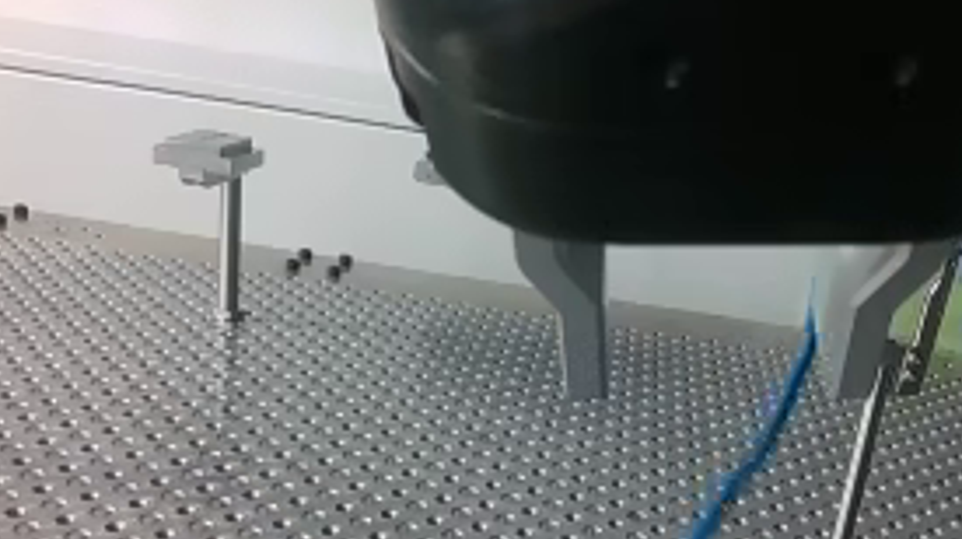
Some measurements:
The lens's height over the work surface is 24 centimetres.
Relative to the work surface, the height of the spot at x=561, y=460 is 0 centimetres.
